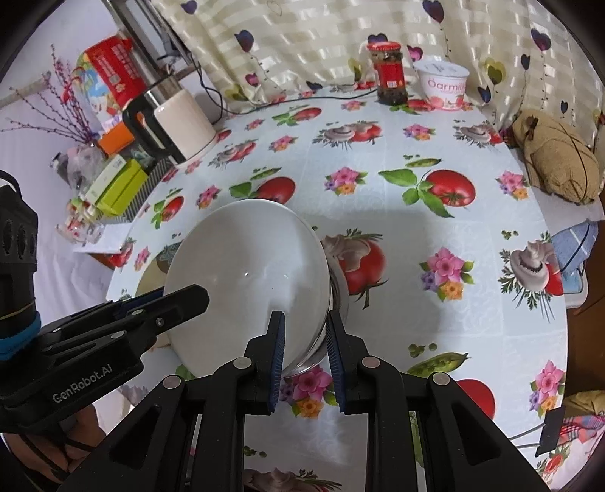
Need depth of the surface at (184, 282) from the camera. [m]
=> Depth: 0.153 m.
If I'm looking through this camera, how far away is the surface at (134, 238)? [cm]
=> I'd say 43.4 cm.
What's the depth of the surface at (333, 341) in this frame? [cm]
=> Close to 9.6 cm.
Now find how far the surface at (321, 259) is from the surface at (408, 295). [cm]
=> It's about 12.0 cm.
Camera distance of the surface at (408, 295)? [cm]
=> Its depth is about 20.0 cm.
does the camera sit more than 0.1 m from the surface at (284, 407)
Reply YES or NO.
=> YES.
